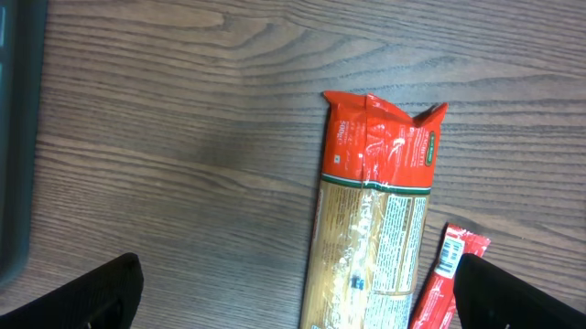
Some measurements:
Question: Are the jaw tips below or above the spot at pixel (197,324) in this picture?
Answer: Above

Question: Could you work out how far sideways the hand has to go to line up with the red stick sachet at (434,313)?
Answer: Right by 118 millimeters

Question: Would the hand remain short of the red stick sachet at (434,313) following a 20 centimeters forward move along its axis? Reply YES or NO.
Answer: NO

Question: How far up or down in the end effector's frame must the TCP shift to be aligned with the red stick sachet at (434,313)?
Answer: Down by 149 millimeters

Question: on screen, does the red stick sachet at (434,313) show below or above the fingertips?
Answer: Below

